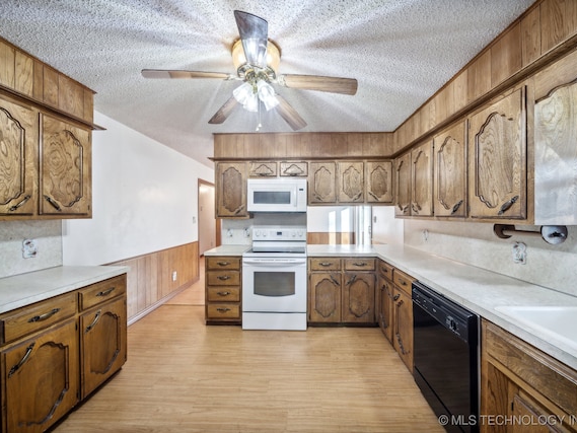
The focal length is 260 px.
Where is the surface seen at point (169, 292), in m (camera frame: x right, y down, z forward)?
(-1.74, 1.12, 3.86)

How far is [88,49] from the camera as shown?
5.33 ft

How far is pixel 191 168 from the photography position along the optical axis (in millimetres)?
4747

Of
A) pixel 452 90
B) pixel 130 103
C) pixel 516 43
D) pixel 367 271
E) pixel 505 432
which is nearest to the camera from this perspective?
pixel 505 432

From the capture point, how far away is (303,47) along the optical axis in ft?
5.02

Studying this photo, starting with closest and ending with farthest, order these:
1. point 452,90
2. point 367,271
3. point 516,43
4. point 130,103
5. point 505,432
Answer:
point 505,432, point 516,43, point 452,90, point 130,103, point 367,271

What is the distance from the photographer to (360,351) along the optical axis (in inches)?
94.8

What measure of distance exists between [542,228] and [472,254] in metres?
0.79

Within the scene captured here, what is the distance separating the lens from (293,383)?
1.99 meters

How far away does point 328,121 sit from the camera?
2775 mm

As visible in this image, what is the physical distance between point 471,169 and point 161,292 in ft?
12.6

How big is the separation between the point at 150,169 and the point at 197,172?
154 cm

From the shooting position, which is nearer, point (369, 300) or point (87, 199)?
point (87, 199)

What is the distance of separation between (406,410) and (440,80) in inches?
92.7

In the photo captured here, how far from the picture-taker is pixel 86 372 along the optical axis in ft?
5.81

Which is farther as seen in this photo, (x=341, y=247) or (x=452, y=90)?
(x=341, y=247)

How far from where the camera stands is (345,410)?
5.62 ft

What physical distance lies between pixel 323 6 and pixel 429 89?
1243 millimetres

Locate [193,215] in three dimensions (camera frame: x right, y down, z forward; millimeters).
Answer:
(-1715, -18, 4734)

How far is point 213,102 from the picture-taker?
7.62 ft

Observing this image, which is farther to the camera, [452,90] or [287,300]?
[287,300]

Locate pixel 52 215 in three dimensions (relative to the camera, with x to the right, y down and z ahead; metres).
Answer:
(-1.64, -0.01, 1.86)

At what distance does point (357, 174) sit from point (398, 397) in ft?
7.50
